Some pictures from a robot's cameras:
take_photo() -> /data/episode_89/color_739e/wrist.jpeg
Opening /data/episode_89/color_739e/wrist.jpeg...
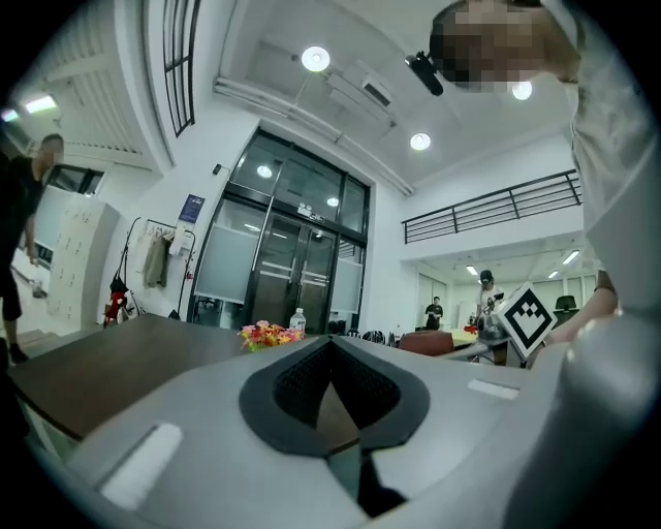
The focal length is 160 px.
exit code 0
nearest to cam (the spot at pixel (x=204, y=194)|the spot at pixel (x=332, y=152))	the spot at pixel (x=204, y=194)
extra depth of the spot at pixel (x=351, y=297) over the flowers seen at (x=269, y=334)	3.28 meters
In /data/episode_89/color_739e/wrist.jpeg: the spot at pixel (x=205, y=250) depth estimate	2.18 meters
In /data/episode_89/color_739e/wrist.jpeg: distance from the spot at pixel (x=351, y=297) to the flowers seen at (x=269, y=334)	3.42 meters
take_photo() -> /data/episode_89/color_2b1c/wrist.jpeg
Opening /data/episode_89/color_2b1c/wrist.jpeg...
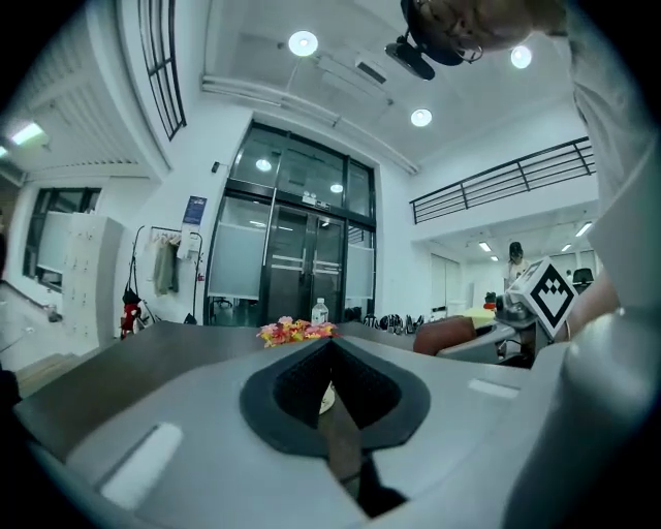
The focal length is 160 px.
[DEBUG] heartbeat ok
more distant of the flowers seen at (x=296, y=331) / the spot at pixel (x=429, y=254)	the spot at pixel (x=429, y=254)
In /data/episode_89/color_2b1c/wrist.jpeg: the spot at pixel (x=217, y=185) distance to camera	2.02 meters
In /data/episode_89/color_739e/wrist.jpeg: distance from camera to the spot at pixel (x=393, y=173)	4.02 meters
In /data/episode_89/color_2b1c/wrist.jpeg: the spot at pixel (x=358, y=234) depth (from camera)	3.66 meters
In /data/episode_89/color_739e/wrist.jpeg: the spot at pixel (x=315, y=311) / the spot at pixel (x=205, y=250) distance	2.31 meters
